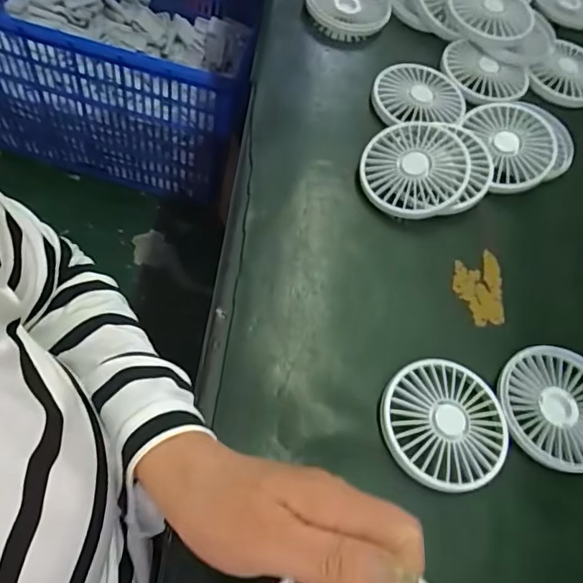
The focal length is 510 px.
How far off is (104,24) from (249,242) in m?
1.120

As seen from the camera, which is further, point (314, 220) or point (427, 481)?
point (314, 220)

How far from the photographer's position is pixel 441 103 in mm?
509

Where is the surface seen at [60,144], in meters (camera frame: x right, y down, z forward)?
(-0.541, -0.343, 1.177)

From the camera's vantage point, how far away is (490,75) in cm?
54.8

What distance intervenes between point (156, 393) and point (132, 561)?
12.9 cm

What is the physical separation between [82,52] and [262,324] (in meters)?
0.805

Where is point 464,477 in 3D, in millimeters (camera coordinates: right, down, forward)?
(113, 122, 339)

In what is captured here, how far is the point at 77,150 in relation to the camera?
3.883 feet

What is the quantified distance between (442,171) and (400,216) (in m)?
0.051

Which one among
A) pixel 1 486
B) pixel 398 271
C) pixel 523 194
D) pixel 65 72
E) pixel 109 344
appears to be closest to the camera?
pixel 1 486

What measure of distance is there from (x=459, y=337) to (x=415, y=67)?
28.9 centimetres

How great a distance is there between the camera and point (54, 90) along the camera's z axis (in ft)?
3.375

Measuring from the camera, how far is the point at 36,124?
112.6cm

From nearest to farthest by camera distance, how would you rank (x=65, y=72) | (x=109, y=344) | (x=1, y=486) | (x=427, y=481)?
(x=1, y=486), (x=109, y=344), (x=427, y=481), (x=65, y=72)

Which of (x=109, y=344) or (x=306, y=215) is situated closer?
(x=109, y=344)

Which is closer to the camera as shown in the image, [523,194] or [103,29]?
[523,194]

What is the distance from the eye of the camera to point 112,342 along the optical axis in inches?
11.49

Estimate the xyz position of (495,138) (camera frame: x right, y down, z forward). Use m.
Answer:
(0.182, -0.136, 0.482)

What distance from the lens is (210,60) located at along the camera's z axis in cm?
129.4

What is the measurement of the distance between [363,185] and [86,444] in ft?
1.024

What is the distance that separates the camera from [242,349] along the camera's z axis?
36.6 centimetres

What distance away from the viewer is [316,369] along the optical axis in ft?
1.207
